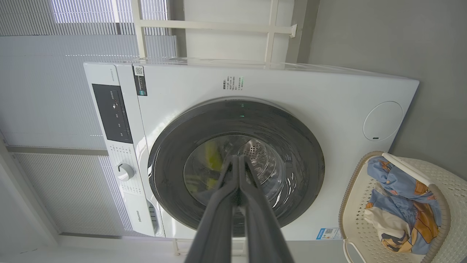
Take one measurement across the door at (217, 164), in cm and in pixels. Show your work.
Actual size ≈ 42.9 cm
Edges: (148, 166), (324, 161)
Size in pixels = √((324 - 148)² + (166 - 161)²) = 176 px
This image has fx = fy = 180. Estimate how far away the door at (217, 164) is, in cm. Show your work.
Distance from the camera = focal length × actual size / size in pixels = 180 × 42.9 / 176 = 43.9 cm
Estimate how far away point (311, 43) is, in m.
1.024
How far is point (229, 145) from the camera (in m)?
0.496
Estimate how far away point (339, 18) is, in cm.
75.4
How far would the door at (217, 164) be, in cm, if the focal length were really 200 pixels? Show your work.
Distance from the camera = focal length × actual size / size in pixels = 200 × 42.9 / 176 = 48.8 cm
